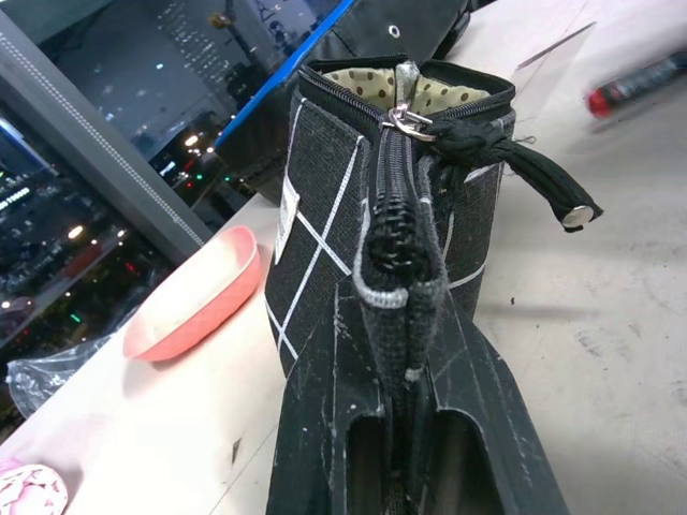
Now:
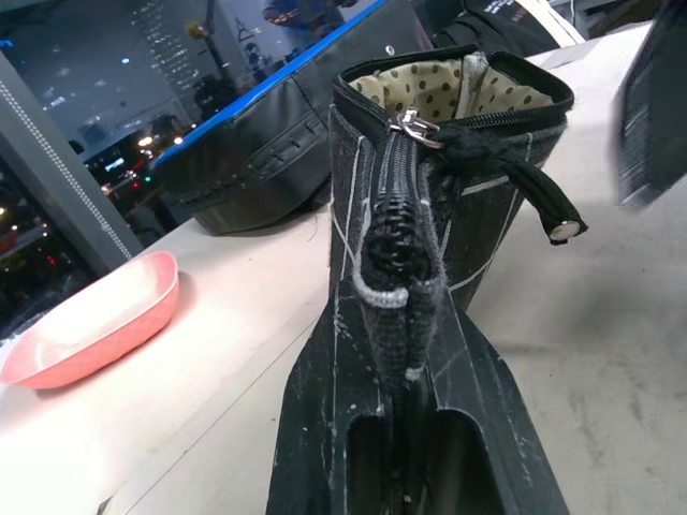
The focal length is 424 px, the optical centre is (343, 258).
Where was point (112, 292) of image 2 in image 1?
[199, 270]
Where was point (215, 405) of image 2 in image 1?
hidden
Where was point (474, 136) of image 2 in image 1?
on the gripper
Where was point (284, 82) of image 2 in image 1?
[326, 36]
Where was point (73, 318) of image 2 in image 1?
[170, 297]
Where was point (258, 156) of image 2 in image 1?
hidden
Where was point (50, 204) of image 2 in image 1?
[128, 208]
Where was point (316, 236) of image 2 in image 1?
hidden
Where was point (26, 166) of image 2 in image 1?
[98, 176]
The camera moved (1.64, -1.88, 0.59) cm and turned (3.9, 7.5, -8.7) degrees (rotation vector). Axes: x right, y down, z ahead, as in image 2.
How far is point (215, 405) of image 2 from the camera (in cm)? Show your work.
In image 1: hidden, so can't triangulate
Depth by eye: about 23.6 cm
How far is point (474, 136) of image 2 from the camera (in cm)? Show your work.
In image 1: it moves with the camera, so can't triangulate
Depth by eye: about 8.9 cm
